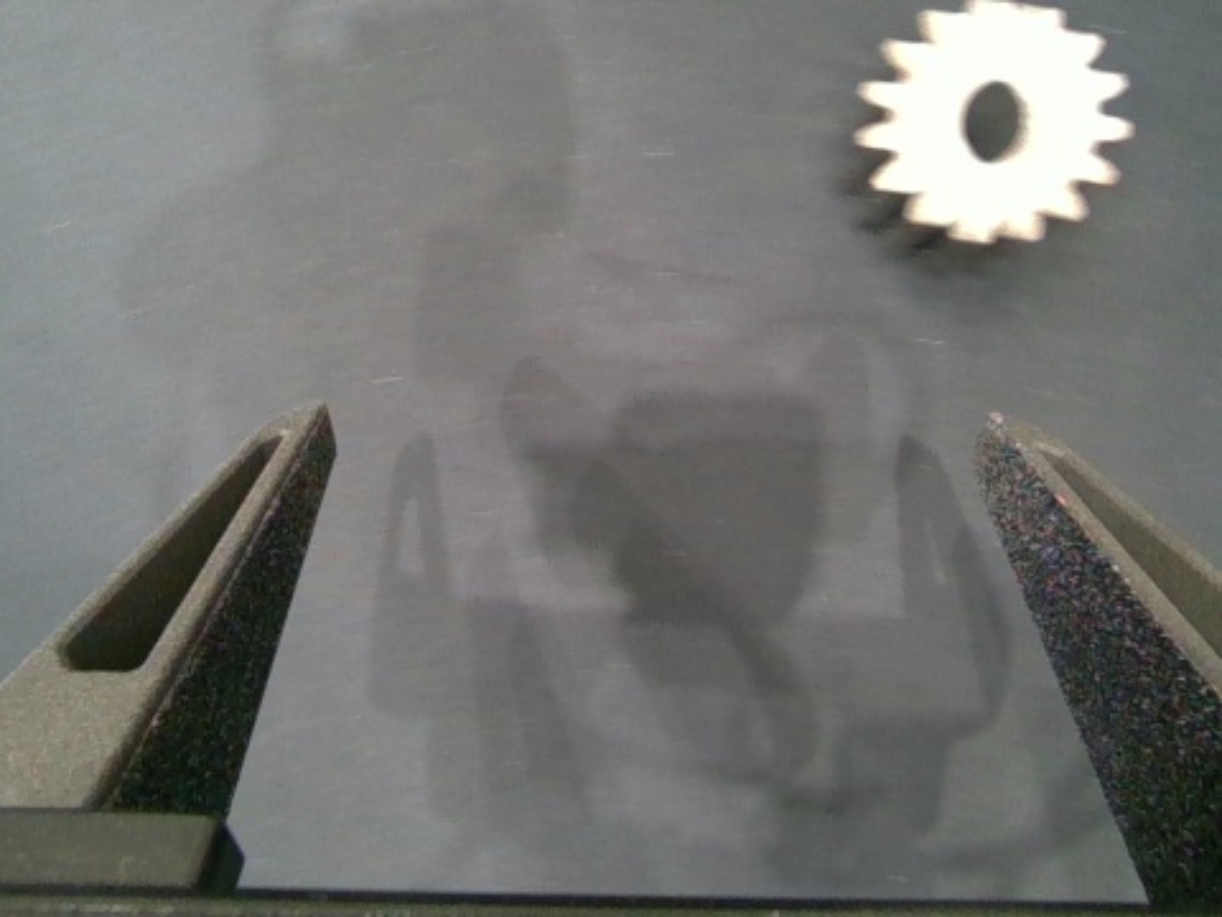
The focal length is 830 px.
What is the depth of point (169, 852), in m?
0.06
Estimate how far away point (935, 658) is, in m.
0.17
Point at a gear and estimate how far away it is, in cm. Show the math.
Pixel: (1001, 42)
Edge pixels: (879, 122), (1129, 122)
Size in pixels = 1129 - 879 = 250 px
True size: about 4.2 cm
Depth = focal length * true size / size in pixels = 830 * 4.2 / 250 = 13.9 cm
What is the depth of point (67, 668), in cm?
7.7
